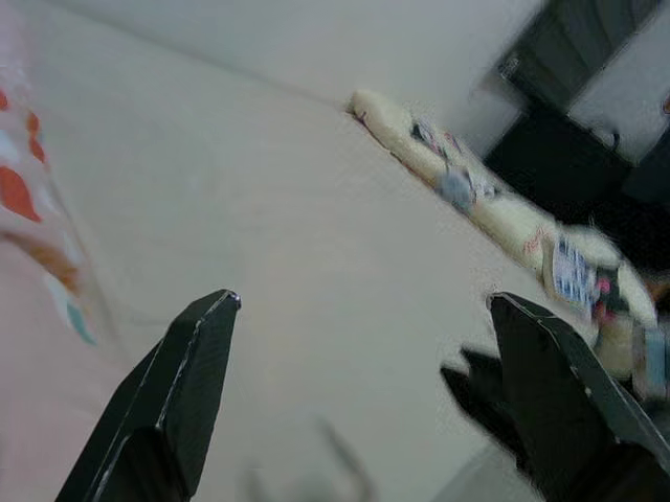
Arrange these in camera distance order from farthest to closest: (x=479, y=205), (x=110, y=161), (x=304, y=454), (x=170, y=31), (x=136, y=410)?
(x=479, y=205) > (x=170, y=31) > (x=110, y=161) > (x=304, y=454) > (x=136, y=410)

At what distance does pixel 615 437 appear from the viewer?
6.5 cm

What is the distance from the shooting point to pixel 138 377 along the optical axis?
7.4 centimetres

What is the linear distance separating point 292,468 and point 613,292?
1.195m

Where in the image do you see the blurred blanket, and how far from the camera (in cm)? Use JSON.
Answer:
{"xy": [439, 167], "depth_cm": 113.3}

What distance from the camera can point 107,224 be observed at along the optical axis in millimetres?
406

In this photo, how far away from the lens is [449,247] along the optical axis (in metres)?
0.912

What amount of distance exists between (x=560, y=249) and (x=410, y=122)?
58.9cm

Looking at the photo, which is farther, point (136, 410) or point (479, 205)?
point (479, 205)

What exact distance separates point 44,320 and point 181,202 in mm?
226

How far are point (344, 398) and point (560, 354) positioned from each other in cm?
36.4

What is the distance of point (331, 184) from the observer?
0.803 metres

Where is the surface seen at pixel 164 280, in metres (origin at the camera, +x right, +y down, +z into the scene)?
(-0.160, 0.030, 0.398)

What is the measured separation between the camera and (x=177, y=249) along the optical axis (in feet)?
1.430

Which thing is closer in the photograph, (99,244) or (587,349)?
(587,349)

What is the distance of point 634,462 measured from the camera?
0.065 metres

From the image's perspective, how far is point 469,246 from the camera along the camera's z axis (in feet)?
3.267

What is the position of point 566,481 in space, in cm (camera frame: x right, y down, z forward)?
(4.1, 4.1, 7.4)
